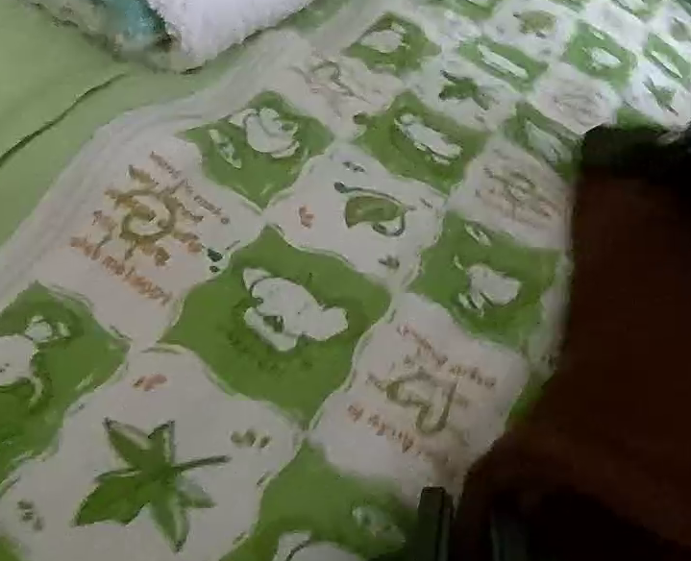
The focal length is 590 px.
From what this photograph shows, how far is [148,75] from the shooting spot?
0.180 meters

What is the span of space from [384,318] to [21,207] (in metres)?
0.104

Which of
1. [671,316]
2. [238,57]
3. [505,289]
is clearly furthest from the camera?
[238,57]

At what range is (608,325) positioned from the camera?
0.513 ft

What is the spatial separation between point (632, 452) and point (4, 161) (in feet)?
0.604

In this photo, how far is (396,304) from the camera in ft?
0.524

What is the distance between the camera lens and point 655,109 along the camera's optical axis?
0.279 m

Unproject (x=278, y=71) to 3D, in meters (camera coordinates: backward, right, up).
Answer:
(-0.206, -0.026, 0.075)

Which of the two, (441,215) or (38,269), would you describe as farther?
(441,215)

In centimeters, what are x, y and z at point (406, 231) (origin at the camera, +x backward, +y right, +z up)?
(-17.8, 1.8, 1.5)

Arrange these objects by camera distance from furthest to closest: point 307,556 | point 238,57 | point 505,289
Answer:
point 238,57, point 505,289, point 307,556

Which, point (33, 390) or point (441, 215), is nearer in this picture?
point (33, 390)

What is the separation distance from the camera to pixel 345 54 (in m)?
0.230

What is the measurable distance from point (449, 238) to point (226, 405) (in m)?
0.090

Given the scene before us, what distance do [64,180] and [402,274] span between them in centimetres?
9.9

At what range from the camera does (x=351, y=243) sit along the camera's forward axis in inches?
6.60

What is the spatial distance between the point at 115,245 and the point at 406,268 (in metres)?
0.080

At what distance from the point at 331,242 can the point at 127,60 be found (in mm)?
97

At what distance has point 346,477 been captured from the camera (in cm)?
12.5

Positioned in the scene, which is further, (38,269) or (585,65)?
(585,65)

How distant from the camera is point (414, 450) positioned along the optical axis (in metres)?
0.134

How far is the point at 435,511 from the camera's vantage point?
106 millimetres

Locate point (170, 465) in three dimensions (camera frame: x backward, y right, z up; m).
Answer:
(-0.115, -0.037, -0.037)
